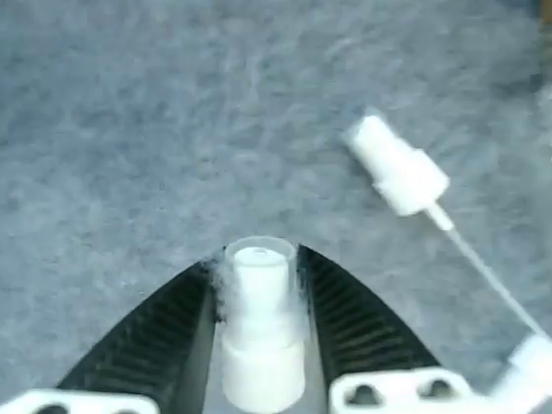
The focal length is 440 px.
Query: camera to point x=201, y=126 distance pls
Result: Roughly 184 mm
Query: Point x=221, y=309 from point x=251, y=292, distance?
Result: Roughly 10 mm
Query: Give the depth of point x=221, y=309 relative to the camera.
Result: Roughly 123 mm
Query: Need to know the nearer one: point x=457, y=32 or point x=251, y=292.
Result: Point x=251, y=292
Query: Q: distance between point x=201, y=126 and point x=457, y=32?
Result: Roughly 104 mm
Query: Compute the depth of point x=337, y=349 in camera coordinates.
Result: Roughly 93 mm
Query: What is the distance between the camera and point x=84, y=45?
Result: Roughly 176 mm
